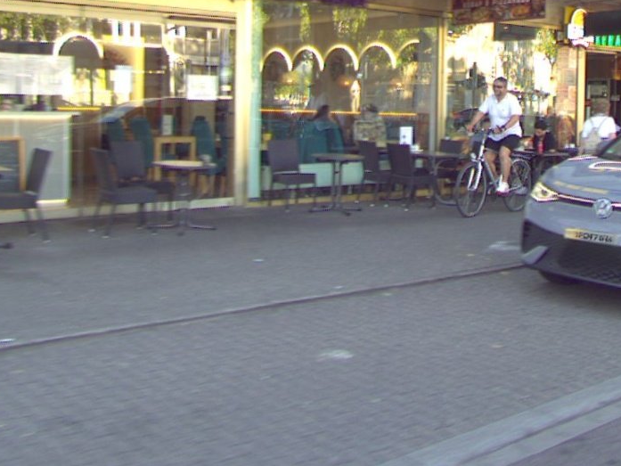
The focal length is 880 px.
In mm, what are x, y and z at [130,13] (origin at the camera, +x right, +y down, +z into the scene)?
(-2101, -2472, 10216)

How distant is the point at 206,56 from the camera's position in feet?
59.3

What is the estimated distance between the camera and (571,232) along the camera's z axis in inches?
272

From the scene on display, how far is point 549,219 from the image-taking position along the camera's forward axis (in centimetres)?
710

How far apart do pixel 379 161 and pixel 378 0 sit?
2336mm

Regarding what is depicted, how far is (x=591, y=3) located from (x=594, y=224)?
33.7 feet

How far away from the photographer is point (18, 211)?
31.7 ft

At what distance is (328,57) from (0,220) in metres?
8.21

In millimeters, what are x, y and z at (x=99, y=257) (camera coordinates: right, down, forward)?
(-1862, 191, 7964)

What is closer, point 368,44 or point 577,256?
point 577,256

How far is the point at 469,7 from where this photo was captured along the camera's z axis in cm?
1318

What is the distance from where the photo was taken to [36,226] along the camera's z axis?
9.15m

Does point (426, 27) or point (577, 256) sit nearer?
point (577, 256)

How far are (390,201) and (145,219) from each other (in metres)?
3.72

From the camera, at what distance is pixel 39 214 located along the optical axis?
9.86 m

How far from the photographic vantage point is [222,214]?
10482mm

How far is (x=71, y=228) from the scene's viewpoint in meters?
9.23

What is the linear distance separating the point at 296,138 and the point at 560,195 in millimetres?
5682

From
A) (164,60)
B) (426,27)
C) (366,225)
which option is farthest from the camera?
(164,60)

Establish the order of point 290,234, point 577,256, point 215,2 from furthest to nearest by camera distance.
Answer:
1. point 215,2
2. point 290,234
3. point 577,256

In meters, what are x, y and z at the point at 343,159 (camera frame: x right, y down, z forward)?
(0.43, -0.91, 11.18)

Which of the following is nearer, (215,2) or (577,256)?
(577,256)

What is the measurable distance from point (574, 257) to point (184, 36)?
12.6 m
